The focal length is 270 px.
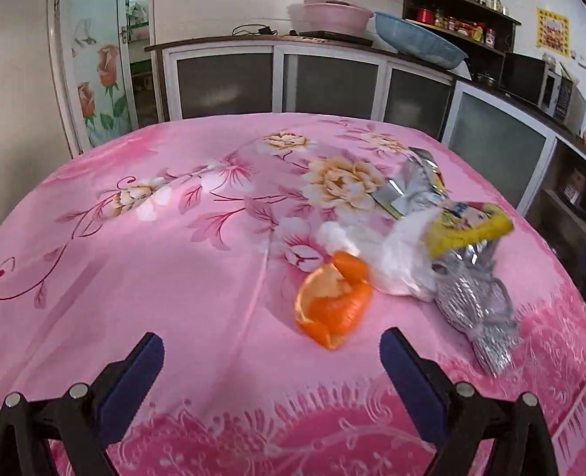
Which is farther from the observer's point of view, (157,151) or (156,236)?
(157,151)

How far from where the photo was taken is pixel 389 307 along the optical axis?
19.1 cm

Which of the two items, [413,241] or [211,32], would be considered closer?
[413,241]

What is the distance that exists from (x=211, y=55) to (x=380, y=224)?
3.048 ft

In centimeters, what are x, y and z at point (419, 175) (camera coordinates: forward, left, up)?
(26.8, -13.9, 7.0)

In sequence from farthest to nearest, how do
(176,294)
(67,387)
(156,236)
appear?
(156,236) > (176,294) > (67,387)

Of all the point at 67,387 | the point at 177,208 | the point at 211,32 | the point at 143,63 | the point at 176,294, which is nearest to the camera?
the point at 67,387

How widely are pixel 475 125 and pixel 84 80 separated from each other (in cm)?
230.5

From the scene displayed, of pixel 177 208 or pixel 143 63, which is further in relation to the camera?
pixel 143 63

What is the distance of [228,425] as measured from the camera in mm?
118

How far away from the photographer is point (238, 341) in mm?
159

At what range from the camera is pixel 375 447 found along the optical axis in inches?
4.44

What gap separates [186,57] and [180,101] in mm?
189

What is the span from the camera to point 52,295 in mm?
152

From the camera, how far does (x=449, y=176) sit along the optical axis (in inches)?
15.87

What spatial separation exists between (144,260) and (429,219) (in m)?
0.217

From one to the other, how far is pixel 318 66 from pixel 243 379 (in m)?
1.122

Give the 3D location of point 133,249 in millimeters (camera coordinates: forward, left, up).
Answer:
(204, 136, -8)

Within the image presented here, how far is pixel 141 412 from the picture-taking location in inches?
4.38

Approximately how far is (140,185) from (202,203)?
0.319ft

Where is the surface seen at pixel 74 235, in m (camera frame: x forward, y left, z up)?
(0.206, 0.217, 0.007)

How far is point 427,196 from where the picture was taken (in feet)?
0.845

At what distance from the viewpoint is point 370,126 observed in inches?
21.23
